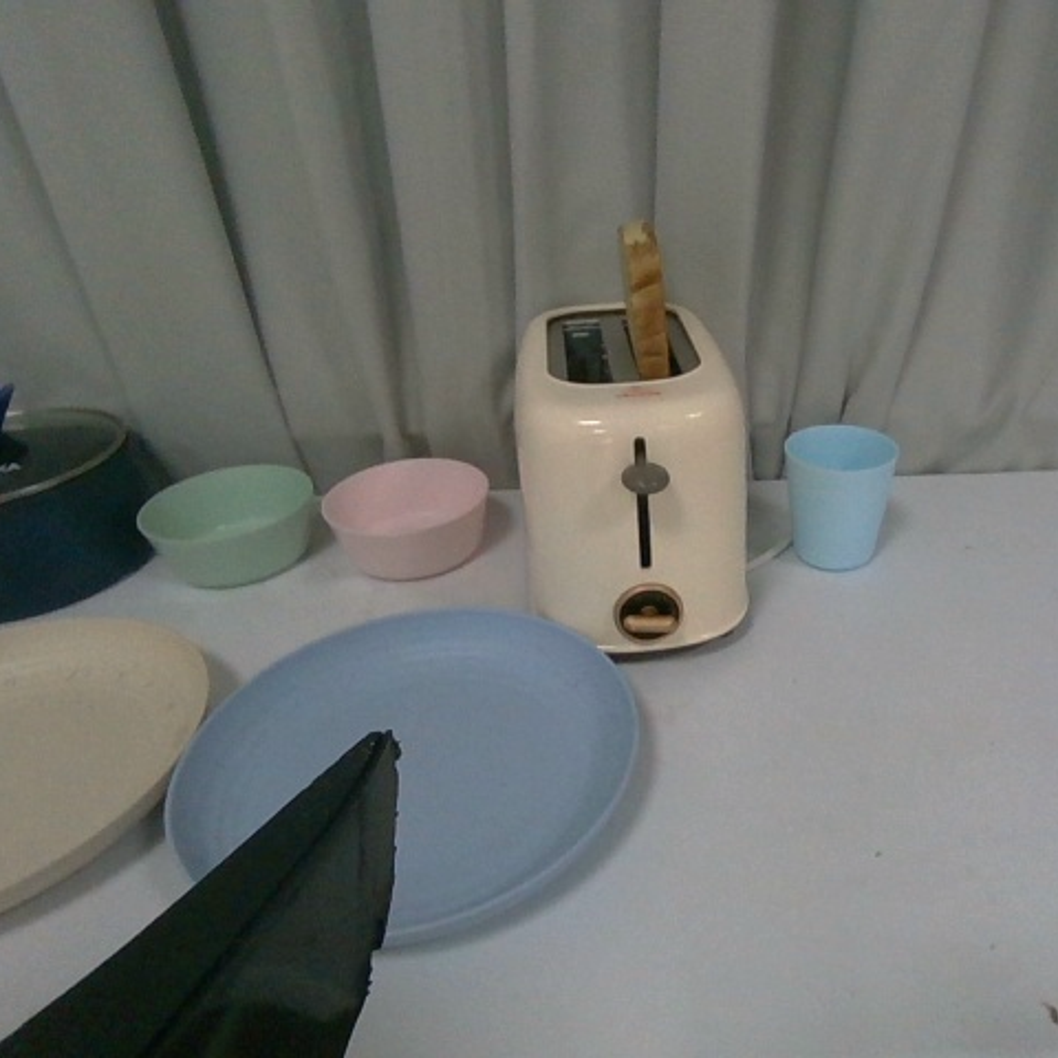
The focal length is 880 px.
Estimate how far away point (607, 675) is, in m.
0.493
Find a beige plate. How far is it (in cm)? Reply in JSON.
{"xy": [71, 715], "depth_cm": 49.7}
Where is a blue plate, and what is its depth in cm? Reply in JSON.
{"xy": [512, 721], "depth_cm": 48.9}
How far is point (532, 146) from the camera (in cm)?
56.9
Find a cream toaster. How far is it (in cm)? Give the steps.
Pixel: (631, 461)
Edge pixels: (520, 487), (746, 466)
Apparent span = sqrt((746 - 520)**2 + (487 - 466)**2) = 227 px
True span ~ 12.7 cm
Depth = focal length * true span / apparent span = 880 * 12.7 / 227 = 49.2 cm
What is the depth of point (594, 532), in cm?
48.2
